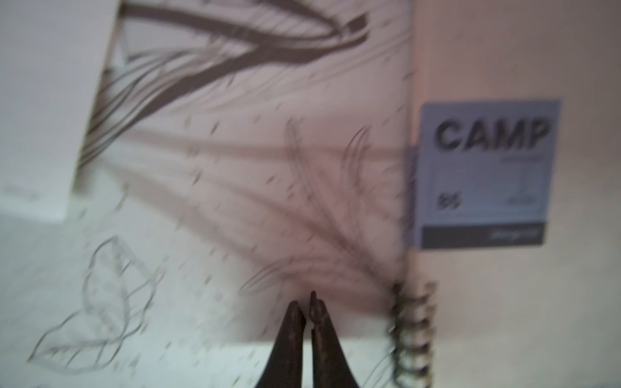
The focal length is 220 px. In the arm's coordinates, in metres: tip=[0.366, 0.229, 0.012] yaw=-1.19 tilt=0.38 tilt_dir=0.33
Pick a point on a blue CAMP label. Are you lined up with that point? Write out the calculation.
Blue CAMP label: at (479, 194)
Spot straight below the gripper: (306, 309)
Error right in the image ≈ 0.074 m
Error up in the image ≈ 0.049 m
Image right, in the arm's axes = (cos(yaw), sin(yaw)) = (cos(-1.19), sin(-1.19)) = (0.372, -0.928)
Image up, in the arm's axes = (-sin(yaw), cos(yaw)) = (0.928, 0.372)
Move = error right × image right + error up × image up = 0.074 × (0.372, -0.928) + 0.049 × (0.928, 0.372) = (0.073, -0.050) m
Target = tip + move = (0.366, 0.229) + (0.073, -0.050) = (0.439, 0.179) m
Length of the move = √(0.073² + (-0.050)²) = 0.088 m
Lined up (within 0.02 m)? 0.088 ≥ 0.02, so no
